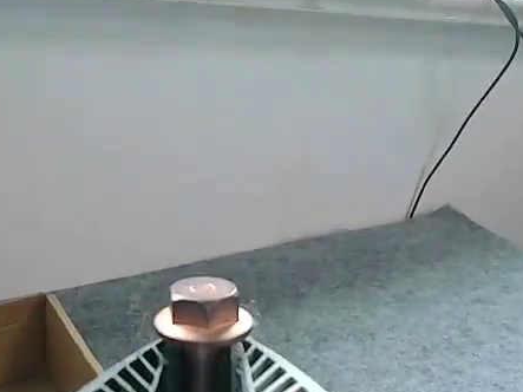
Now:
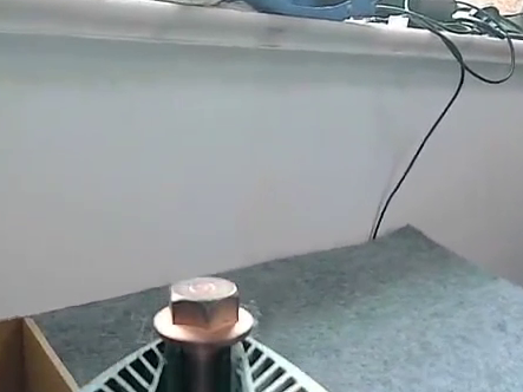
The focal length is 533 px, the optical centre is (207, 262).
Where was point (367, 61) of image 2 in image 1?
[415, 26]
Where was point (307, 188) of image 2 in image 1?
[344, 163]
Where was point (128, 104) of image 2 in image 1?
[158, 69]
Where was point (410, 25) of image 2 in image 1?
out of view
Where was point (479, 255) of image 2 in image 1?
[521, 237]
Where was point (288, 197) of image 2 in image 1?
[324, 172]
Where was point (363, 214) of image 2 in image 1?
[401, 191]
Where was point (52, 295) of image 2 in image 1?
[76, 270]
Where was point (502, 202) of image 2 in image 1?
out of view
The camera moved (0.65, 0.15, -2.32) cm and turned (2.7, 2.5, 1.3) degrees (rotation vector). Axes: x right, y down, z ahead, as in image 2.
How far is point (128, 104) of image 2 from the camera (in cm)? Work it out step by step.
In image 1: (158, 69)
Lens distortion: small
Corrected for the turn = (158, 69) rotated by (-2.7, -2.5, -1.3) degrees = (131, 97)
Parallax in y = 97 - 104 = -7 px, too small to triangulate
Estimated depth: about 46.1 cm
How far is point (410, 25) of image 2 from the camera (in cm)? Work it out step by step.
In image 1: out of view, so can't triangulate
Estimated depth: about 60.6 cm
